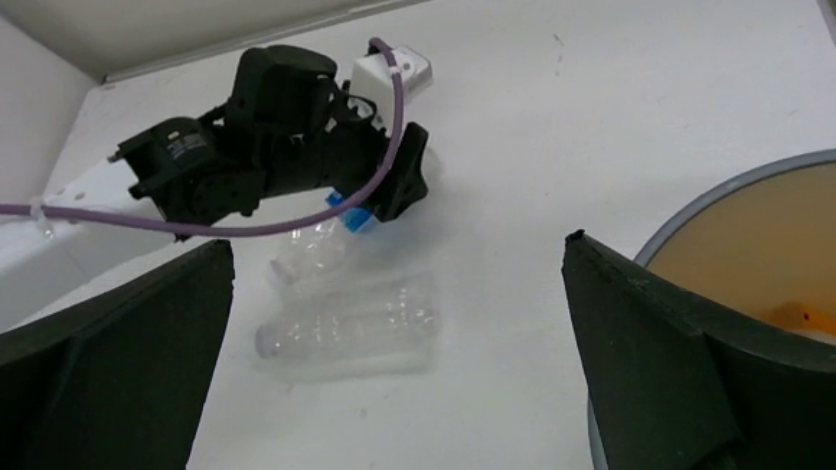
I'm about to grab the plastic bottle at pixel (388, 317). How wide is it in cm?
It measures about 7 cm.
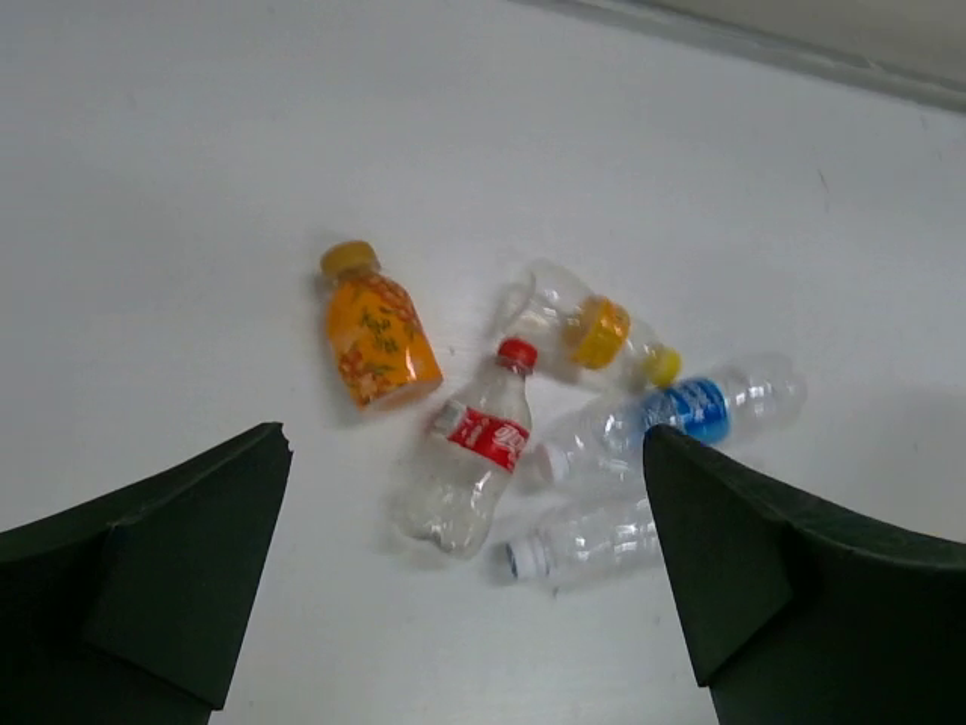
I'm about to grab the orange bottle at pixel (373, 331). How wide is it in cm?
It measures about 6 cm.
